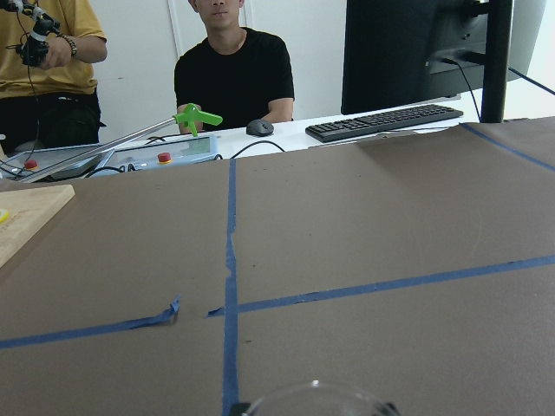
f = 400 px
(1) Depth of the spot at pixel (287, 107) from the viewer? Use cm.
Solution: 147.6
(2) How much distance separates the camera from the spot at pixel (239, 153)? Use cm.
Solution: 106.2
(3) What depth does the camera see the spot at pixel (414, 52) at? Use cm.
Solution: 72.8
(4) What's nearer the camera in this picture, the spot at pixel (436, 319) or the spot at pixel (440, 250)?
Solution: spot at pixel (436, 319)
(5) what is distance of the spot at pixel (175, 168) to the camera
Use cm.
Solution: 65.8
